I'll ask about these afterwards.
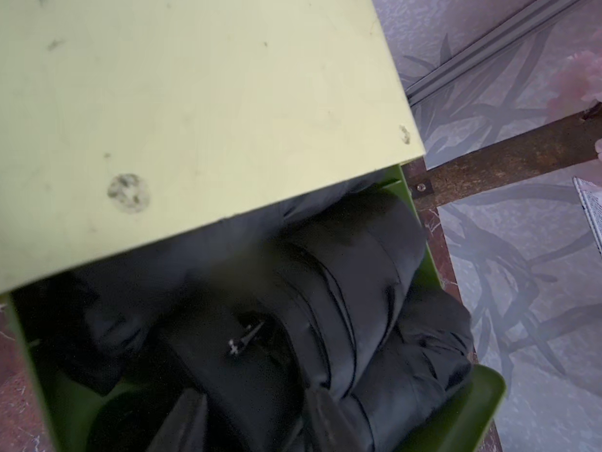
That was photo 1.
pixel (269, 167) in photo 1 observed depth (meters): 0.104
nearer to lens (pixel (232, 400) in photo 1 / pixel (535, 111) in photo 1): pixel (232, 400) in photo 1
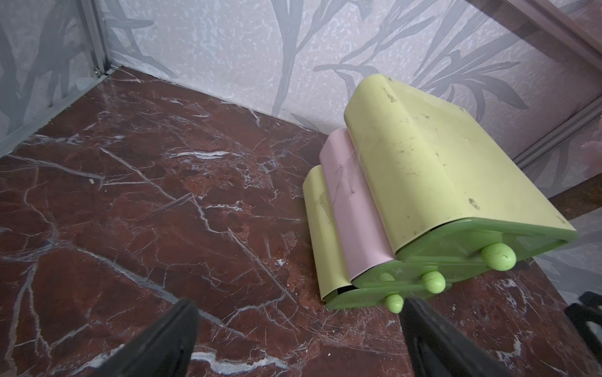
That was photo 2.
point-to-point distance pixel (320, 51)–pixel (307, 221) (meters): 0.365
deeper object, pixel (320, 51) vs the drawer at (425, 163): pixel (320, 51)
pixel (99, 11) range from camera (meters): 0.407
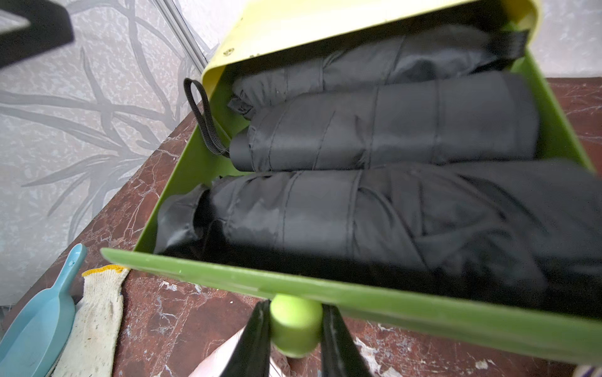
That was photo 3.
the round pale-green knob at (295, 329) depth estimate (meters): 0.075
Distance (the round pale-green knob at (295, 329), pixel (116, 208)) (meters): 0.577
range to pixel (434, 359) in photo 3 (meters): 0.199
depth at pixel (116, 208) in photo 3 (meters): 0.484
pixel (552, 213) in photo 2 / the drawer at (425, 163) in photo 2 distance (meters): 0.152
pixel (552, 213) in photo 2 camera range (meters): 0.212
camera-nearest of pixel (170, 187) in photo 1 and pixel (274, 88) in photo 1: pixel (170, 187) in photo 1
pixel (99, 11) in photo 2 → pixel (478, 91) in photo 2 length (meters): 0.878
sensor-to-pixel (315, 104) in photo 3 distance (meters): 0.120
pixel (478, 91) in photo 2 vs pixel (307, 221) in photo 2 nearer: pixel (307, 221) in photo 2
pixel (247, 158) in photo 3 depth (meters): 0.134
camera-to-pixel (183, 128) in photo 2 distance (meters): 0.409
